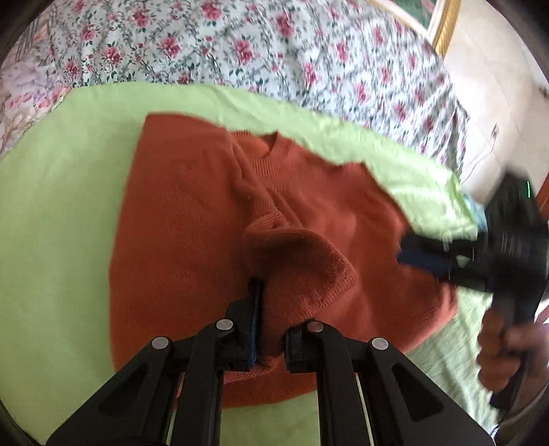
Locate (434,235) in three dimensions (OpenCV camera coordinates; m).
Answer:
(0.301, 0.009, 0.304)

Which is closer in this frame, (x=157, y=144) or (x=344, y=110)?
(x=157, y=144)

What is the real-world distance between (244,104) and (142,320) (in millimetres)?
366

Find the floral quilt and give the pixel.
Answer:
(240,44)

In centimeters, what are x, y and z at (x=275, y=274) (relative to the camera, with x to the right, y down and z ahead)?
(0.2, 2.3, 10.8)

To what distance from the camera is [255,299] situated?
0.318 ft

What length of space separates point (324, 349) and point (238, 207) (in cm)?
12.3

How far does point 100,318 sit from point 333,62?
0.553 m

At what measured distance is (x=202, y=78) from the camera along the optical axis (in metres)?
0.324

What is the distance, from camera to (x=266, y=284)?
0.353ft

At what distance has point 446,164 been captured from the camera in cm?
58.3

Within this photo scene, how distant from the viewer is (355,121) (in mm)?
436

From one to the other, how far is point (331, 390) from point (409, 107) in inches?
26.14

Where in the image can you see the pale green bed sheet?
[61, 213]

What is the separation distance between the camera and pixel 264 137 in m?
0.295

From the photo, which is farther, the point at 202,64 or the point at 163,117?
the point at 202,64

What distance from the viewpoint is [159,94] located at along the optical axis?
28.9 cm

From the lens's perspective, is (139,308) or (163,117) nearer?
(139,308)

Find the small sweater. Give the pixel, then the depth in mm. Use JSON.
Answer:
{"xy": [213, 213], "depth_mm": 156}

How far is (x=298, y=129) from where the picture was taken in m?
0.356
